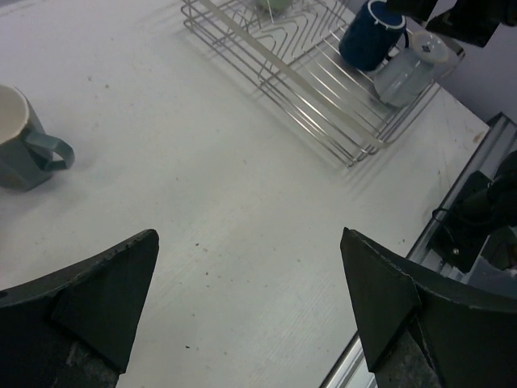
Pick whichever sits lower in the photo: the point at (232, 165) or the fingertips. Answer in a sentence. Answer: In the photo, the fingertips appear lower than the point at (232, 165).
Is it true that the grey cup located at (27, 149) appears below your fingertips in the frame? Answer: No.
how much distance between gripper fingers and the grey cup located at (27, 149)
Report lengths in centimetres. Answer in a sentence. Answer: The grey cup located at (27, 149) is located 28.8 centimetres from the end effector's fingertips.
